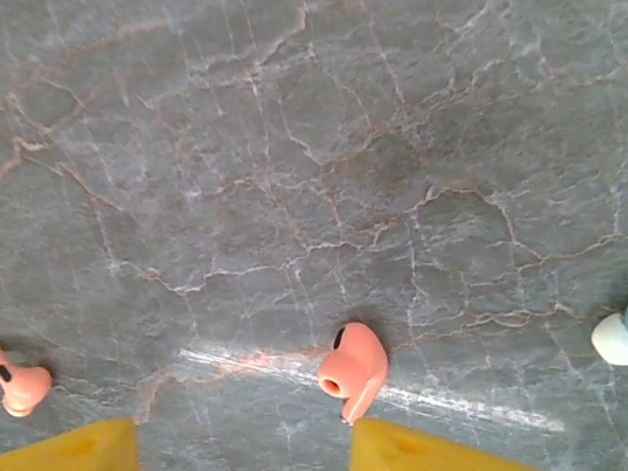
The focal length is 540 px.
If the fingertips moved straight toward the pink earbud at (353, 373) and could travel 5 in, would they fall short of it?
a. No b. Yes
-> a.
Estimate from the photo: is the salmon-pink earbud at (25, 384) more than 3 in from the gripper's fingertips in a straight line?
a. Yes b. No
-> a.
